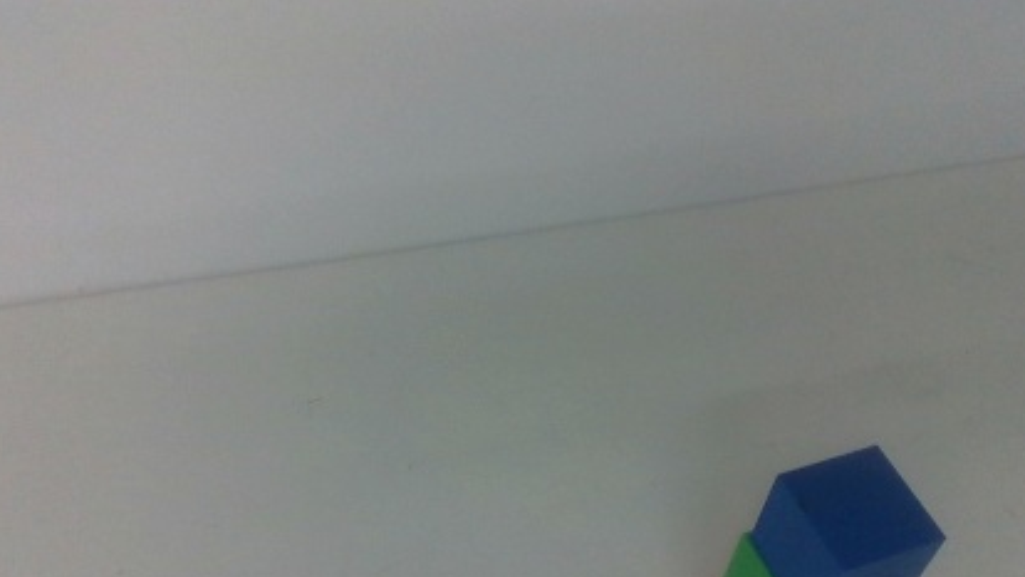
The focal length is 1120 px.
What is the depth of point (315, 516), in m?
0.622
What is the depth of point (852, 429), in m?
0.683
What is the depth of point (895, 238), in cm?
80.1
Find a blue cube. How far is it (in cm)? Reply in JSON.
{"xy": [845, 531], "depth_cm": 44.1}
